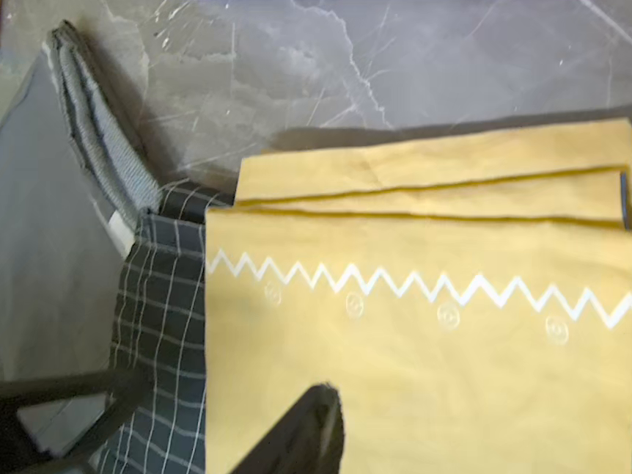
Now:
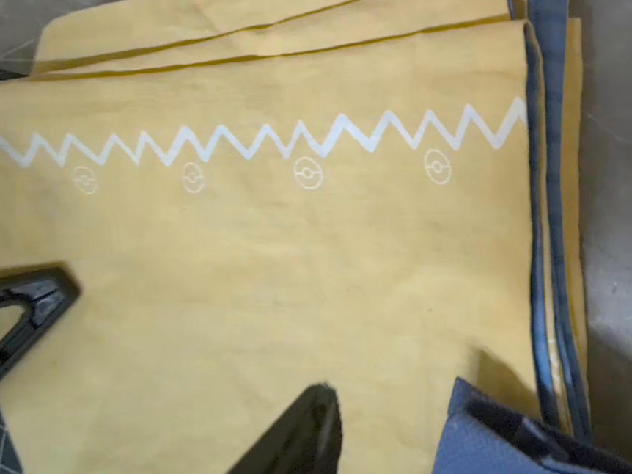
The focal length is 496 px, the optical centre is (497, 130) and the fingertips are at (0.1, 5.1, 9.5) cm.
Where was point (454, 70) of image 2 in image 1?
[576, 257]
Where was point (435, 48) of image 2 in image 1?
[560, 236]
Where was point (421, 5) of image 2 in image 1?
[550, 198]
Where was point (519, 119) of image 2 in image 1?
[630, 309]
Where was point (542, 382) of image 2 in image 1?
out of view
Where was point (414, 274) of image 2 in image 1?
[531, 413]
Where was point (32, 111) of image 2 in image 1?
[246, 236]
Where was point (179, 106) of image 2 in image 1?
[350, 247]
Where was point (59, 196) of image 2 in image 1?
[252, 303]
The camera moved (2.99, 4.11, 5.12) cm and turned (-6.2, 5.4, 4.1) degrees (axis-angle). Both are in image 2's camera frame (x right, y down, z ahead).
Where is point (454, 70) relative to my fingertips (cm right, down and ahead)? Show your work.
Match in image 1: (576, 257)
Lens distortion: small, but non-square pixels can throw off triangulation
Estimated depth ~ 15.3 cm
Right of the camera ~ -1.3 cm
Down from the camera ~ -1.7 cm
Offset = (right, down, depth) - fingertips = (-1.3, -1.7, 15.3) - (0.1, 5.1, 9.5) = (-1.4, -6.8, 5.8) cm
Between the fingers? no
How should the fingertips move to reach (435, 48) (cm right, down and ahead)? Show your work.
Match in image 1: (560, 236)
Lens distortion: small, but non-square pixels can throw off triangulation
Estimated depth ~ 15.6 cm
Right of the camera ~ -2.0 cm
Down from the camera ~ -2.4 cm
Offset = (right, down, depth) - fingertips = (-2.0, -2.4, 15.6) - (0.1, 5.1, 9.5) = (-2.1, -7.5, 6.1) cm
Between the fingers? no
